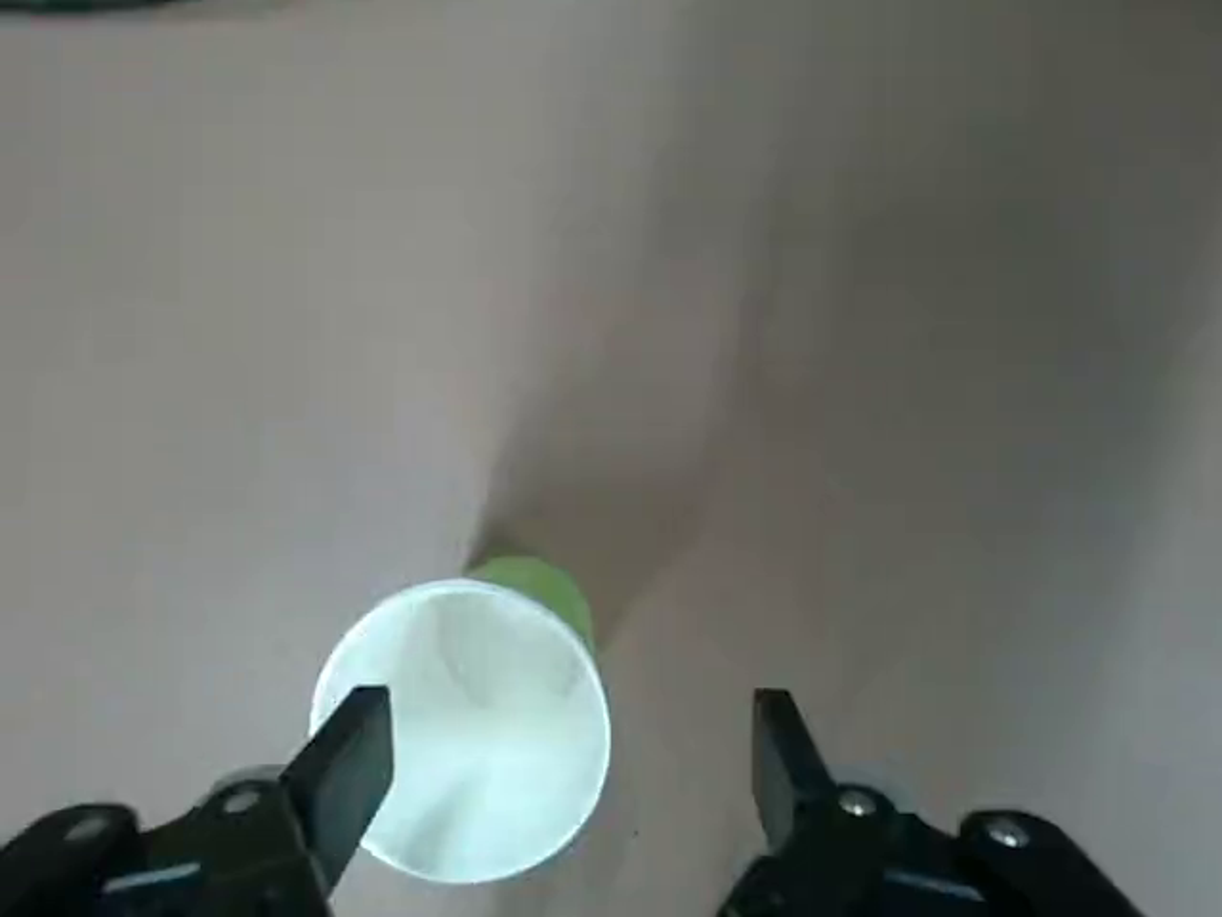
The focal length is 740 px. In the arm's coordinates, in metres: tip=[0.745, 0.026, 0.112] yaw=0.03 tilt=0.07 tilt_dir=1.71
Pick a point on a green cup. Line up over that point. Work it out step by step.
Green cup: at (470, 728)
Spot straight below the gripper: (581, 677)
Offset right in the image ≈ -0.037 m
Offset up in the image ≈ -0.032 m
Image right, in the arm's axes = (cos(yaw), sin(yaw)) = (cos(0.03), sin(0.03)) = (1.000, 0.030)
Image up, in the arm's axes = (-sin(yaw), cos(yaw)) = (-0.030, 1.000)
Move = offset right × image right + offset up × image up = -0.037 × (1.000, 0.030) + (-0.032) × (-0.030, 1.000) = (-0.036, -0.033) m
Target = tip + move = (0.745, 0.026) + (-0.036, -0.033) = (0.709, -0.007) m
Distance to move = √((-0.036)² + (-0.033)²) = 0.049 m
Lined up already (within 0.02 m)? 0.049 ≥ 0.02, so no
